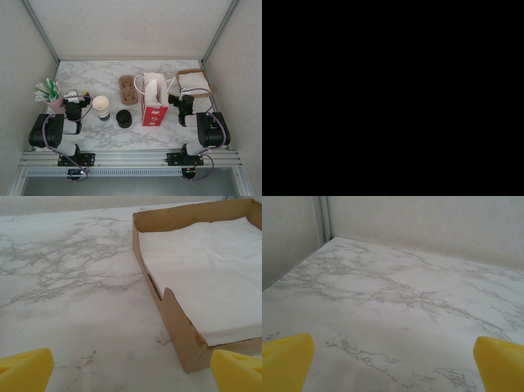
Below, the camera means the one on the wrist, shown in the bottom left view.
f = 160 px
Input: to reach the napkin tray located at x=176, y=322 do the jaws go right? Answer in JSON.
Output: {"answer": true}
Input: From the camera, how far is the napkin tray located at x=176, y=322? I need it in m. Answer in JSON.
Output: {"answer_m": 0.141}
